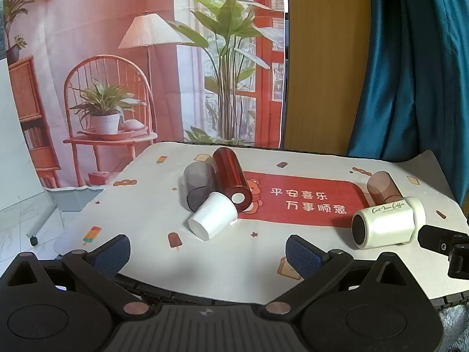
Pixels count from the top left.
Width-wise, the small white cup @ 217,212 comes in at 54 mm.
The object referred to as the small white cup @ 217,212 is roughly 84 mm long.
